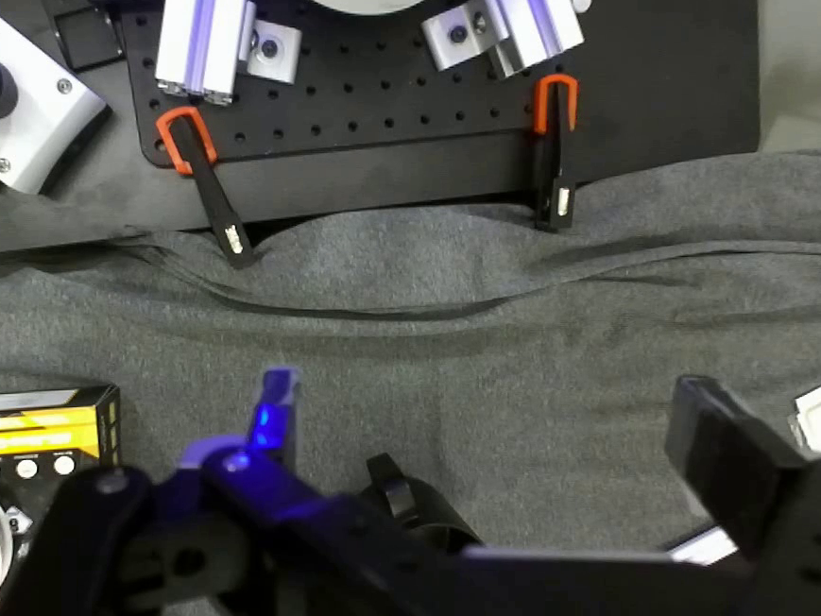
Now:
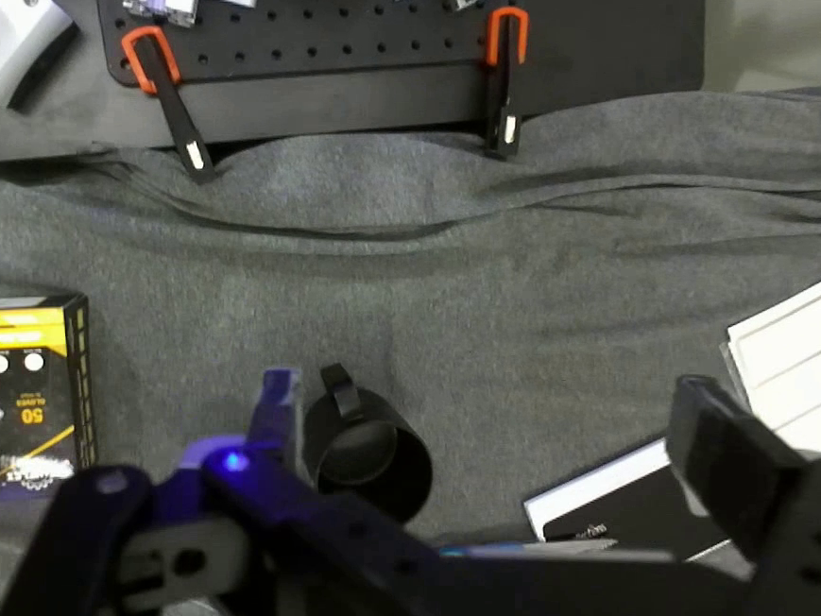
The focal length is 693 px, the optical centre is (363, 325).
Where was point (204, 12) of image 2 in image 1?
[241, 89]
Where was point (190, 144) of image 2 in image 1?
[228, 227]
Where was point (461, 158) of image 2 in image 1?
[511, 231]
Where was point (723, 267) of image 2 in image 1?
[788, 335]
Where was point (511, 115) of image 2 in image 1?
[564, 187]
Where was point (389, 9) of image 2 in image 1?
[432, 81]
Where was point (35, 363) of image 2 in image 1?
[65, 466]
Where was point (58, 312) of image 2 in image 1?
[90, 410]
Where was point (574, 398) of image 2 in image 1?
[635, 478]
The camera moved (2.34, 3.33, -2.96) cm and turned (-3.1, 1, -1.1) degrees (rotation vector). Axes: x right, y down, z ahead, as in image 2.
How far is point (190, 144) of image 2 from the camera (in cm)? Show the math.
In image 1: (228, 227)
Lens distortion: small
Corrected for the turn = (228, 227) rotated by (3.1, -1, 1.1) degrees = (216, 185)
Parallax in y = 185 − 144 = 41 px
Pixels from centre = 185 − 325 = -140 px
Depth = (focal length × move down − pixels from centre × move ahead) ÷ parallax = (693 × 3.33 − (-140) × (-2.96)) ÷ 41 = (2307.69 − 414.4) ÷ 41 = 1893.29 ÷ 41 = 46.2 cm
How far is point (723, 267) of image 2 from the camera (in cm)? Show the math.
In image 1: (788, 335)
Lens distortion: small
Corrected for the turn = (788, 335) rotated by (3.1, -1, 1.1) degrees = (772, 306)
Parallax in x = 772 − 723 = 49 px
Pixels from centre = 772 − 363 = 409 px
Depth = (focal length × move right − pixels from centre × move ahead) ÷ parallax = (693 × 2.34 − 409 × (-2.96)) ÷ 49 = (1621.62 − (-1210.64)) ÷ 49 = 2832.26 ÷ 49 = 57.8 cm
